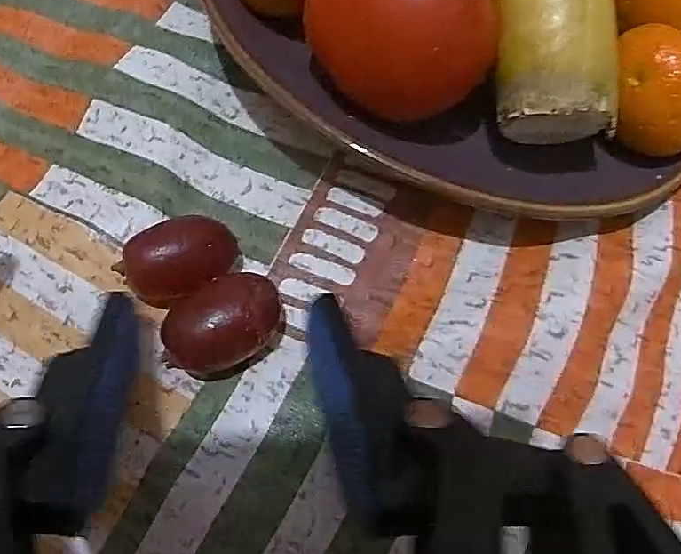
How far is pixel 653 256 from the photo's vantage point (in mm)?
134

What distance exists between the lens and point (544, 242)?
13.9cm

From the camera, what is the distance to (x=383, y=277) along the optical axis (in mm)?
136

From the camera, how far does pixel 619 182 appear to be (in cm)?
13.6

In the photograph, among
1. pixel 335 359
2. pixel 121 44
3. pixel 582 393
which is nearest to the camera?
pixel 335 359

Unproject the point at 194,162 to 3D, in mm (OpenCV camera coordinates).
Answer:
(-41, -32, 147)

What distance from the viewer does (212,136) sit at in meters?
0.15

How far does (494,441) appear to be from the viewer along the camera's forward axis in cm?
8.5

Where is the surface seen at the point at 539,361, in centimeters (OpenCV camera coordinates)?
(4.8, 2.1, 12.7)

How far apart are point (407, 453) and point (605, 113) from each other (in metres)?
0.09

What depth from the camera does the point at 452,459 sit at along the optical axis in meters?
0.08

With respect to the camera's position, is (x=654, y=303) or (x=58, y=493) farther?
(x=654, y=303)

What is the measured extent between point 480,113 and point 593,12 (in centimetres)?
4.7

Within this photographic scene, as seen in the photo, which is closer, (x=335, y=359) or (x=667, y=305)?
(x=335, y=359)

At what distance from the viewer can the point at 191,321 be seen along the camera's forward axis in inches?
4.57

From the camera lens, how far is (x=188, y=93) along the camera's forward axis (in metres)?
0.15

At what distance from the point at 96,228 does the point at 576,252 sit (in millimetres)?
127

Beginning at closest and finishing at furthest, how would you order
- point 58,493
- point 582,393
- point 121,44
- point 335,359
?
point 58,493 < point 335,359 < point 582,393 < point 121,44

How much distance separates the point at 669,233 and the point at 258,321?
115 mm

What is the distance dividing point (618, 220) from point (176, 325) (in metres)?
0.12

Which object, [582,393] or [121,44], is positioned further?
[121,44]

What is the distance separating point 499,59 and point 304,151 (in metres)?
0.06

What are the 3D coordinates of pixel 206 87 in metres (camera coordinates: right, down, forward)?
(-0.040, -0.057, 0.156)
